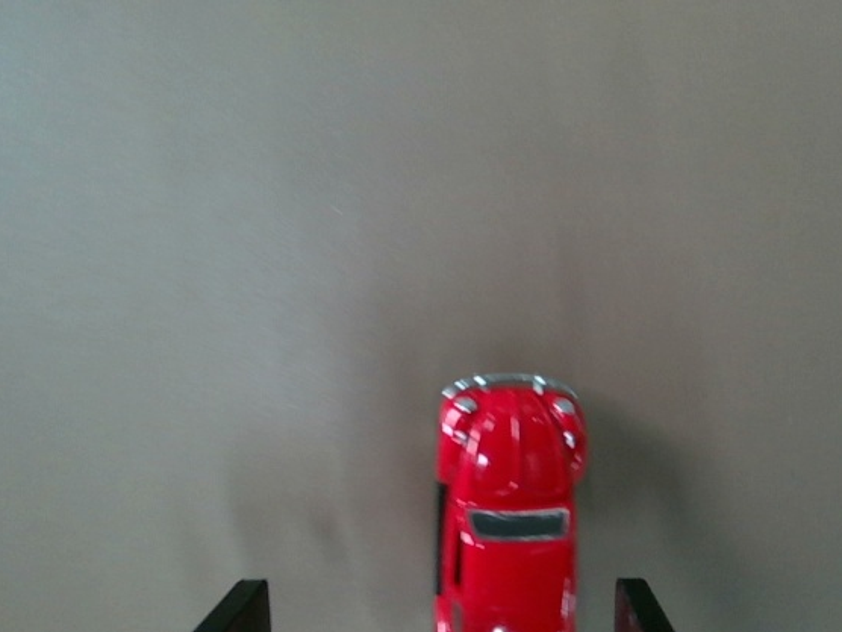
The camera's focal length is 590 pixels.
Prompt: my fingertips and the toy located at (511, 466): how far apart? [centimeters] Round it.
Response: 4 cm.

